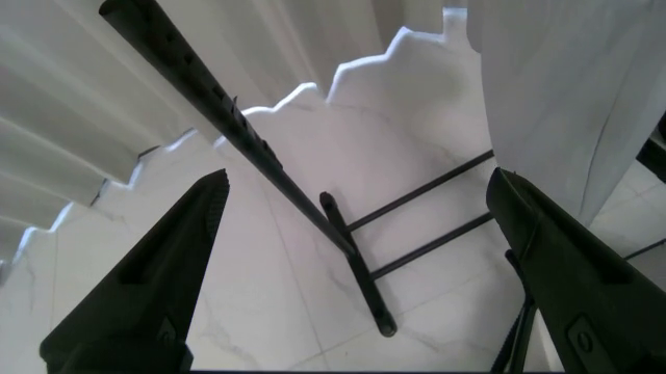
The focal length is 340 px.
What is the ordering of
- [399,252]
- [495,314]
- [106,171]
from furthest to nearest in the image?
1. [106,171]
2. [399,252]
3. [495,314]

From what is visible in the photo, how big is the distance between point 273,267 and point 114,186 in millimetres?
739

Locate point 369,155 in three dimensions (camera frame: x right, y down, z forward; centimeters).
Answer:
(11.8, -9.5, 100.7)

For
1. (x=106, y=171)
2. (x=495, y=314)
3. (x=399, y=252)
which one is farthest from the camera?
(x=106, y=171)

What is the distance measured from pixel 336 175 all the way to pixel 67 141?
78.5 centimetres

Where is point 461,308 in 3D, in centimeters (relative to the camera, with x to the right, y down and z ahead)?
(29.7, 27.4, 75.9)

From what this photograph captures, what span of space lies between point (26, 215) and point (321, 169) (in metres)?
0.982

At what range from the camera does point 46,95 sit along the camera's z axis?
33.73 inches

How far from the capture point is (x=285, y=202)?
102.1 cm

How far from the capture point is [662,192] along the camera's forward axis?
0.737 m

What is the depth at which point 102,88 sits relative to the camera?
0.897m

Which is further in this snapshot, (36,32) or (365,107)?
(365,107)

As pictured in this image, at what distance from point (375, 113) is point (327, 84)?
0.214 meters

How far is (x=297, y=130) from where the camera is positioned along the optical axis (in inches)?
44.33

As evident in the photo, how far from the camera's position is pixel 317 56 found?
108.4cm

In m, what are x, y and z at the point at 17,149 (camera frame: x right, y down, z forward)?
(-0.848, -0.103, 0.904)

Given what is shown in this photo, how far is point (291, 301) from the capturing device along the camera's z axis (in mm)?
879

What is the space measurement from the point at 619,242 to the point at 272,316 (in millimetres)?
820

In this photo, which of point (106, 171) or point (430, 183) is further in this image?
point (106, 171)

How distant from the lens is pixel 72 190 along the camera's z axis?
1103 mm

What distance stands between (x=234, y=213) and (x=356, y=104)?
526 millimetres

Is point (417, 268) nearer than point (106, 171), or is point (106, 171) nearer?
point (417, 268)

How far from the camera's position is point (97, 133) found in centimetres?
99.9
